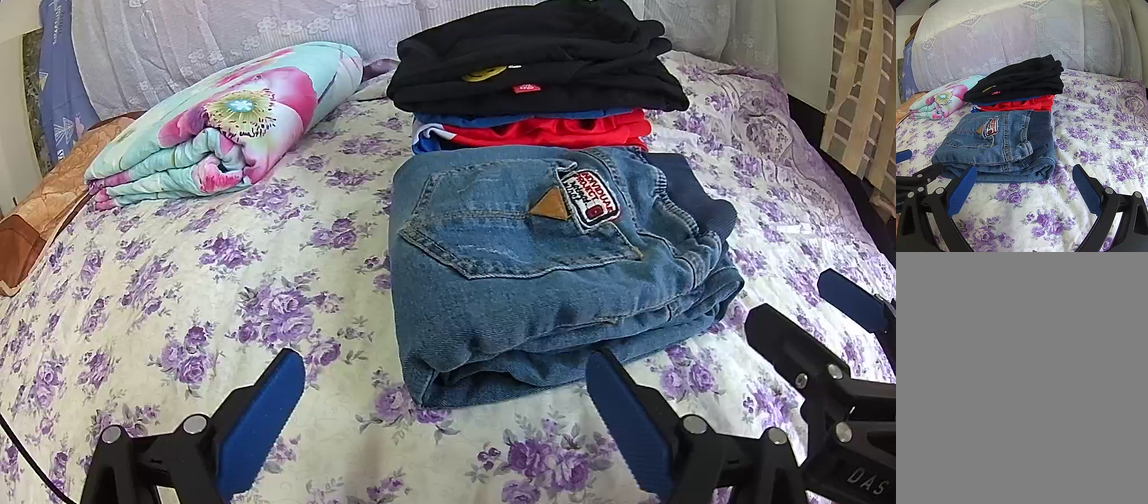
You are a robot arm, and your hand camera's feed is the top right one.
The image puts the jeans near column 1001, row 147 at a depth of 18.2 cm.
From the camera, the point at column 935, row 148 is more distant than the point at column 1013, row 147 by 9.3 cm.
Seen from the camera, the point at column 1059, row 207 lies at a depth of 13.7 cm.
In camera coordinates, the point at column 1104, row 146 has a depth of 24.4 cm.
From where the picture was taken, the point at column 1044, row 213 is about 13.0 cm away.
